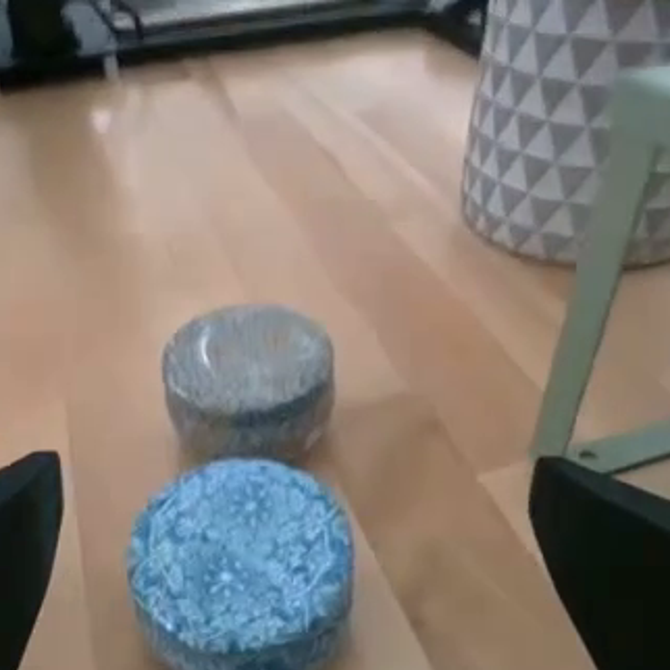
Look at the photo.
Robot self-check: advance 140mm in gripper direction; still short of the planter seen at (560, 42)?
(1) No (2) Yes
(2) Yes
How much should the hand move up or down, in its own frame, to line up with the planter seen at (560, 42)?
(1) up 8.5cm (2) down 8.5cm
(1) up 8.5cm
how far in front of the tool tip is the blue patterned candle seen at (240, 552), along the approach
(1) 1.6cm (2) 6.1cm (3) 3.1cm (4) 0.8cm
(2) 6.1cm
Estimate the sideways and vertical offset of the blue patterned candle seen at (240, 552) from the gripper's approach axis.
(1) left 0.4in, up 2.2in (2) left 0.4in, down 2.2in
(2) left 0.4in, down 2.2in
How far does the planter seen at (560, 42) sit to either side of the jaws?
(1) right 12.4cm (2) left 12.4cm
(1) right 12.4cm
